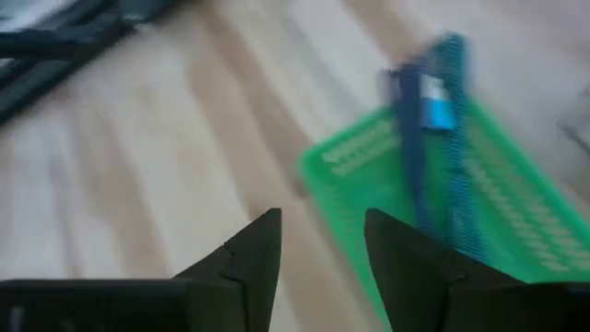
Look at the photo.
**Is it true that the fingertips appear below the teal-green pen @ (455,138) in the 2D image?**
yes

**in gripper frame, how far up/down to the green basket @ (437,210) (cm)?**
down: 3.4 centimetres

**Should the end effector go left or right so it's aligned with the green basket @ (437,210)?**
right

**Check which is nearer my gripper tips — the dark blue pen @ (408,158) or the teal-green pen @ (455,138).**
the dark blue pen

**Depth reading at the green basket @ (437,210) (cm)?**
18.5 centimetres

